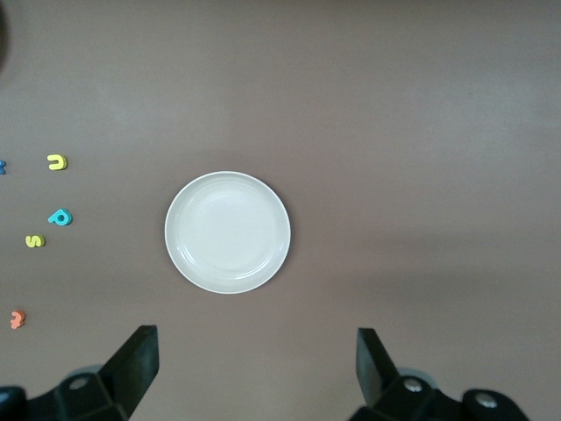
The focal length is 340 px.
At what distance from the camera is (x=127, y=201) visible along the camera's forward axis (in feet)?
1.81

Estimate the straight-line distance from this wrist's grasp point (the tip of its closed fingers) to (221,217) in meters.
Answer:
0.40

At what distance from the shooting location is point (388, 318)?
1.896 ft

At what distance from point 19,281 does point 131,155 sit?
296 mm

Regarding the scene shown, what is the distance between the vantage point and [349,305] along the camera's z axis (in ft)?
1.89

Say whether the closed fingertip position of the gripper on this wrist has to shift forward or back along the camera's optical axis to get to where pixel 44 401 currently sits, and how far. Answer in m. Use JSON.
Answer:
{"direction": "back", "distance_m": 0.059}

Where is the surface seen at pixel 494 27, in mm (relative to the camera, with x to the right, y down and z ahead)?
(322, -280, 510)

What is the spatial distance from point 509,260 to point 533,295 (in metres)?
0.08

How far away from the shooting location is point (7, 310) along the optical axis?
1.908 ft

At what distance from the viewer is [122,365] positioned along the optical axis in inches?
4.58

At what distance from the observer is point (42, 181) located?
549 mm

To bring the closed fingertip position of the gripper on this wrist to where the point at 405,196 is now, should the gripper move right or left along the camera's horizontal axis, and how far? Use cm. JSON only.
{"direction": "right", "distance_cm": 20.9}

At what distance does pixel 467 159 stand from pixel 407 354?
0.35 m

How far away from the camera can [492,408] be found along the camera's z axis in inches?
3.61

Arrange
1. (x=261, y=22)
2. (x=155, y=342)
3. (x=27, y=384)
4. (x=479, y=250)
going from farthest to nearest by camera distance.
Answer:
(x=27, y=384)
(x=479, y=250)
(x=261, y=22)
(x=155, y=342)

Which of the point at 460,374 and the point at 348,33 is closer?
the point at 348,33

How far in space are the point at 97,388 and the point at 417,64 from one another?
1.860 feet

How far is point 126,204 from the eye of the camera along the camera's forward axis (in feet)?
1.82

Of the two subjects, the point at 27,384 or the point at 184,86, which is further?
the point at 27,384

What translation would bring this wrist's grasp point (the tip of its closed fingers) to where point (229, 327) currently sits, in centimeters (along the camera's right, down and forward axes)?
(-8.2, 14.0, 42.0)

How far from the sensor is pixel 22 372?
0.60 m

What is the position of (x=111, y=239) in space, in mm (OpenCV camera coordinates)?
(-285, 47, 563)

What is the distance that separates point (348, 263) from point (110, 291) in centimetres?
40.7

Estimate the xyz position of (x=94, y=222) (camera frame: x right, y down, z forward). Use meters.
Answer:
(-0.313, 0.017, 0.559)

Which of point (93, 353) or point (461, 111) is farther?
point (93, 353)

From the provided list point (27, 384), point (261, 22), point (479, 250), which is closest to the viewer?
point (261, 22)

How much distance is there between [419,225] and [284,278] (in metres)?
0.24
